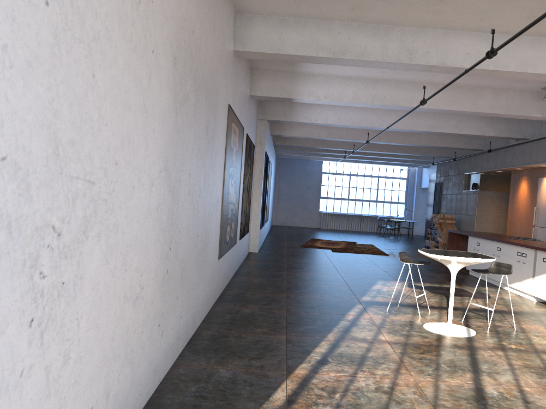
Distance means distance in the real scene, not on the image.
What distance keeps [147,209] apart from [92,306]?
0.90m

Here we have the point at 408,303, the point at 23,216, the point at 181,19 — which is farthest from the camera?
the point at 408,303

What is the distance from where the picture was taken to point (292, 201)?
25.6 meters

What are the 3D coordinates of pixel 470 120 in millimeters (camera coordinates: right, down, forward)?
(5128, -2198, 12379)

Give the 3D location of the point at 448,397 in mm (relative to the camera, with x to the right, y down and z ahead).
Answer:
(1388, 1526, 3725)

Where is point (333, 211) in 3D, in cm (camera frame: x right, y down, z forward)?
(324, 38, 2568)

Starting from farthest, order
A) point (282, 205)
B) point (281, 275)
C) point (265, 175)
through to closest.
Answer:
point (282, 205), point (265, 175), point (281, 275)

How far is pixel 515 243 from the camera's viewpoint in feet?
28.2

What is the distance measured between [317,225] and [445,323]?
1950cm

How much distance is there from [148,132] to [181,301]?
1864 millimetres

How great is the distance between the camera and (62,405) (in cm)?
203

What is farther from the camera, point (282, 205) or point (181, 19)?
point (282, 205)

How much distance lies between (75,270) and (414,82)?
875cm

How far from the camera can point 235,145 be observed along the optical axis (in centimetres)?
768

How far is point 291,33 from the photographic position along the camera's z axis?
671 cm

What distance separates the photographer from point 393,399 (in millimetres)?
3628

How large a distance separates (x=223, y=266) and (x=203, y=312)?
1.67 m

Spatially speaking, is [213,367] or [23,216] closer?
[23,216]

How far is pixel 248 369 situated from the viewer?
4104 mm

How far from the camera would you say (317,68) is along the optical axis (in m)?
9.15

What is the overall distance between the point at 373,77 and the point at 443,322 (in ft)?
17.0

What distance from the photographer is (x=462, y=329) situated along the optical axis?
5.84m
